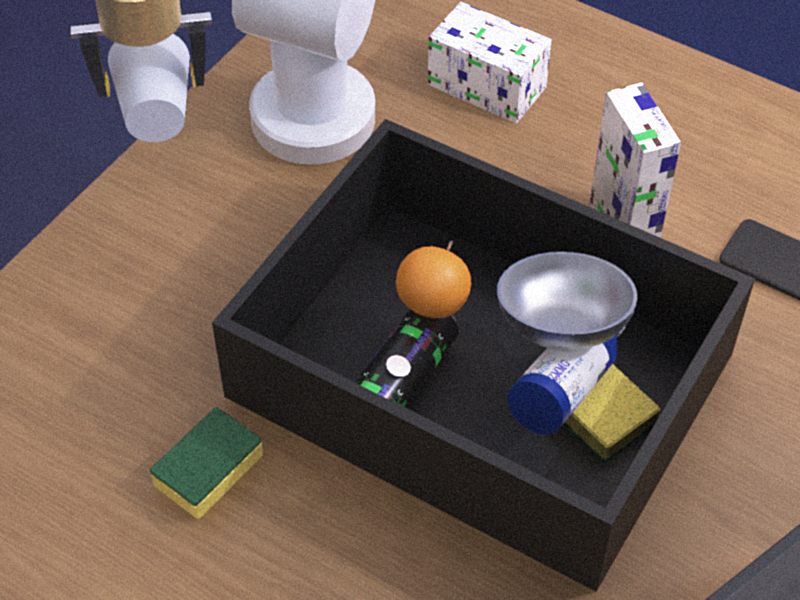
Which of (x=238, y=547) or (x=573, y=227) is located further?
(x=573, y=227)

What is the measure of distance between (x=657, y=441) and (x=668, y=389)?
18.2cm

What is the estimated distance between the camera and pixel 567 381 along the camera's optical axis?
1.313 metres

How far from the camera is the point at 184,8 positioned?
9.548 ft

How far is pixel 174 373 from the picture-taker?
1444 millimetres

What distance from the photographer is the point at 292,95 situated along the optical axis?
5.157ft

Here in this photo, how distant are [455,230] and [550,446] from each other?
271 millimetres

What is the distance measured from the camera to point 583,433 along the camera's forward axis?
4.522 ft

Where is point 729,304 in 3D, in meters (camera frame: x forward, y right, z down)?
(1.345, 0.300, 0.004)

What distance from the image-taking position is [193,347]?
1.463 metres

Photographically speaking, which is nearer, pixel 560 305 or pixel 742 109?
pixel 560 305

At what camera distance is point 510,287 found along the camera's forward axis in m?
1.373

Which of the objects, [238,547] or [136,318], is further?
[136,318]

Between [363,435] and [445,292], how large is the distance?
0.503 ft

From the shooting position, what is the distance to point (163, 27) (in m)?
1.164

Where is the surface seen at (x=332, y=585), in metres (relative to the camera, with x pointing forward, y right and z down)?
(1.305, -0.060, 0.252)

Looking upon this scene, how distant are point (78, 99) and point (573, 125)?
1.372 meters
